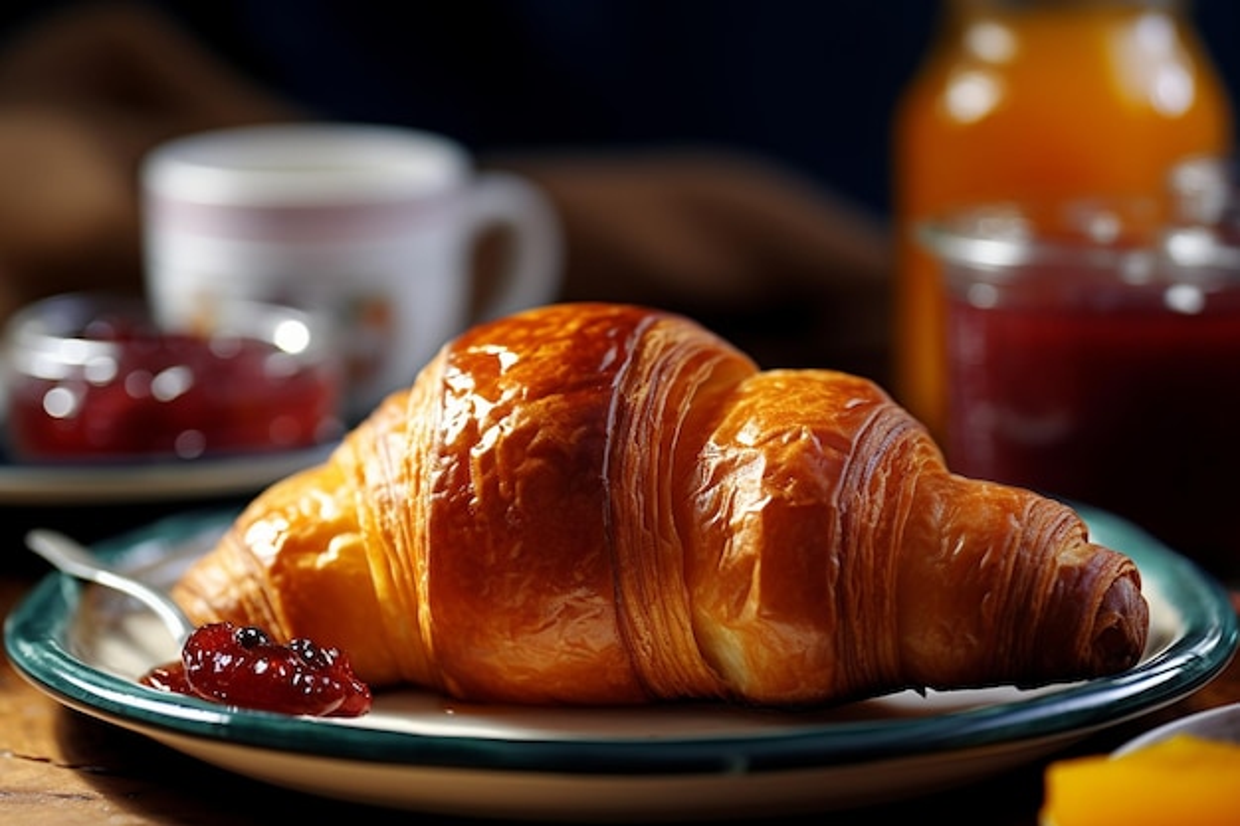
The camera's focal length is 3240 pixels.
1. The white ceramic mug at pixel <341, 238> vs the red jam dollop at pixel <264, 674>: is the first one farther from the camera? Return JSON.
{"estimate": true}
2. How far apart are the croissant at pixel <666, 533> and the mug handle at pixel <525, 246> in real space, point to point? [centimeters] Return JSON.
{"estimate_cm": 39.6}
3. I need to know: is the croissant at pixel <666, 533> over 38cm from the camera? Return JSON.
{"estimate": true}
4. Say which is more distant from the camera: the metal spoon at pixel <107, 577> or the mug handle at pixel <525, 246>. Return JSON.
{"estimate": "mug handle"}
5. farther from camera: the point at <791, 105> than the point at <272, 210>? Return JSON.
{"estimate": true}
